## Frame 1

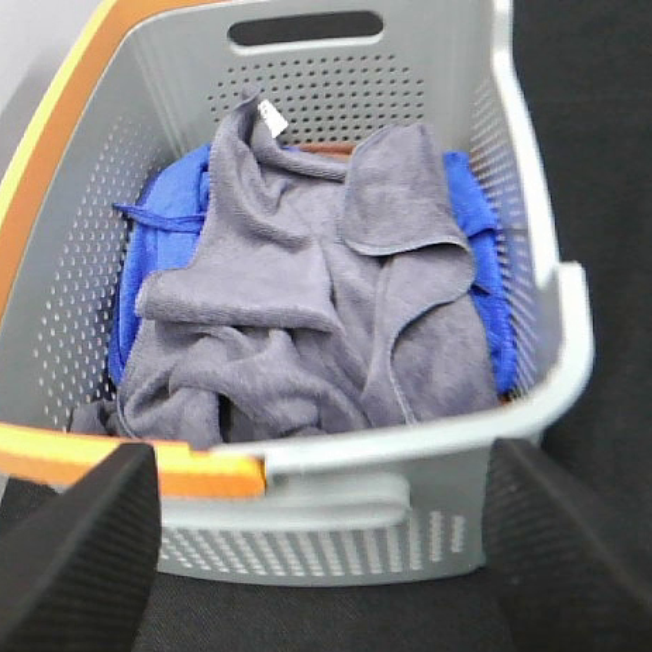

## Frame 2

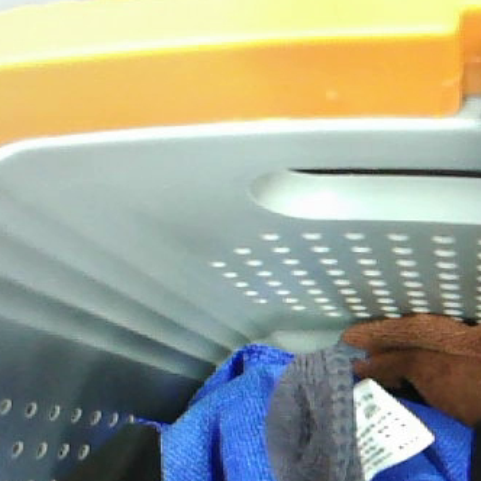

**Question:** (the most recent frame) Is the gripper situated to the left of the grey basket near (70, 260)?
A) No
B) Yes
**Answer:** A

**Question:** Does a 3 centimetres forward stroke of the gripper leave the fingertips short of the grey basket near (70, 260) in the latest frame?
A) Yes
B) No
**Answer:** A

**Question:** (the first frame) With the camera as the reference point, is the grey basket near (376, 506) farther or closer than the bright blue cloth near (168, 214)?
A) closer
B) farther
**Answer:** A

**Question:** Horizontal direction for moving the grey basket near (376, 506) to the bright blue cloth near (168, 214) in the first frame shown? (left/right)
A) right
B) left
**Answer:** B

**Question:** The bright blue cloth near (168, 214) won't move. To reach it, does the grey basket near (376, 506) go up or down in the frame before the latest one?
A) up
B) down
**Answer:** A

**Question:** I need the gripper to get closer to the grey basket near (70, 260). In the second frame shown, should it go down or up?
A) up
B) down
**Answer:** A

